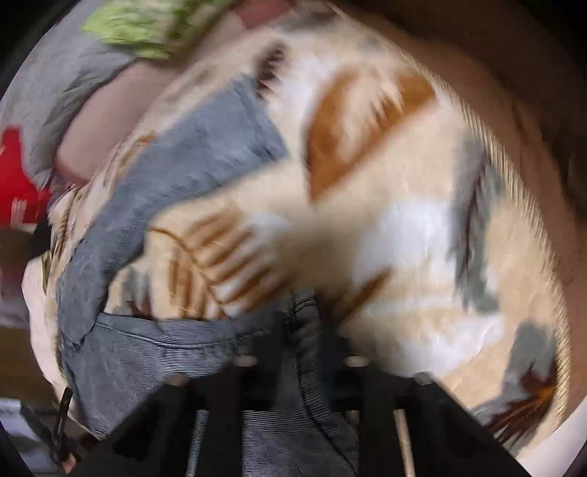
Estimate the distance between the camera and the pants located at [165, 172].
Answer: Depth: 0.176 metres.
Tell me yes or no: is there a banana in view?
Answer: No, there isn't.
Please tell me the depth of the spot at pixel [397, 317] as seen from the camera.
Answer: 0.117 metres.
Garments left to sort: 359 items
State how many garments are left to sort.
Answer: 359 items
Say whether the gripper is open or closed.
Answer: The gripper looks mostly closed, with its black fingers close together.
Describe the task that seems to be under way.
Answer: The gripper seems to be picking up or folding a grey-blue garment.
Quick one: depth of the spot at pixel [330, 202]?
Answer: I'd say 0.148 metres.
please estimate depth for the spot at pixel [238, 102]
Answer: Maybe 0.189 metres.
